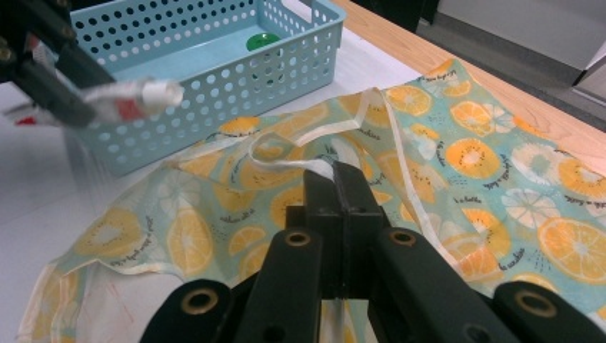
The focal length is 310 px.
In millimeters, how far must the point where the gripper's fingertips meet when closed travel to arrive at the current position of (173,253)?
180

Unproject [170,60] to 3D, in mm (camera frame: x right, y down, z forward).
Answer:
(-183, -153, 430)

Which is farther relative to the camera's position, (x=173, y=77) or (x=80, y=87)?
(x=173, y=77)

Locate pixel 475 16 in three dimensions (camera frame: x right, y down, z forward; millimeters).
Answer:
(848, -760, 1513)

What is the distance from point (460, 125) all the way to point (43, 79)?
0.344 meters

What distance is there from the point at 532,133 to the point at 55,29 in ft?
1.339

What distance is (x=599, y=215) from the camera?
0.255 meters

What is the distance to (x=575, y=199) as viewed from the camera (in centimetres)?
26.4

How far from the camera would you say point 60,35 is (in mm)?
186

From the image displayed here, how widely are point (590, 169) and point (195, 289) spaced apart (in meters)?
0.395

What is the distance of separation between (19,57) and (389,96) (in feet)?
1.018

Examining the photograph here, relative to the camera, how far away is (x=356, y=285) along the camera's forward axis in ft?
0.266

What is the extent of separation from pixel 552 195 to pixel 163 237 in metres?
0.330

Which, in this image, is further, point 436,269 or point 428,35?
point 428,35

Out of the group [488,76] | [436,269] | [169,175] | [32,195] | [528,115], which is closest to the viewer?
[436,269]

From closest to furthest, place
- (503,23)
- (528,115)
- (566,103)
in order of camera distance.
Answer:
1. (528,115)
2. (566,103)
3. (503,23)

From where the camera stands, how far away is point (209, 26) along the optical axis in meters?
0.448

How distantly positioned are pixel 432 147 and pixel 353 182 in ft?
0.761

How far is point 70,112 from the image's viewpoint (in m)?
0.177

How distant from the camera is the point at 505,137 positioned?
309 mm

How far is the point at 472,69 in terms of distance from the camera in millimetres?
415

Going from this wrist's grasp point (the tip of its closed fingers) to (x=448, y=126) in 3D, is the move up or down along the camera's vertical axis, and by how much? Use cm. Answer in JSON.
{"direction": "up", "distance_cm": 5.3}

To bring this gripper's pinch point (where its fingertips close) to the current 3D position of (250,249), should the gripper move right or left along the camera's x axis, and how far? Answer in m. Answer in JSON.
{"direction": "left", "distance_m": 0.048}

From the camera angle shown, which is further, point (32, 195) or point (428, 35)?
point (428, 35)

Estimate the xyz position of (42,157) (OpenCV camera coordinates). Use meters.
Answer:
(-0.277, -0.014, 0.328)

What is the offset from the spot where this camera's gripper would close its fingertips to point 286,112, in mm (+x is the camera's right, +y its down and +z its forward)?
(-27, -74, 244)

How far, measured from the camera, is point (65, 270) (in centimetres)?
23.8
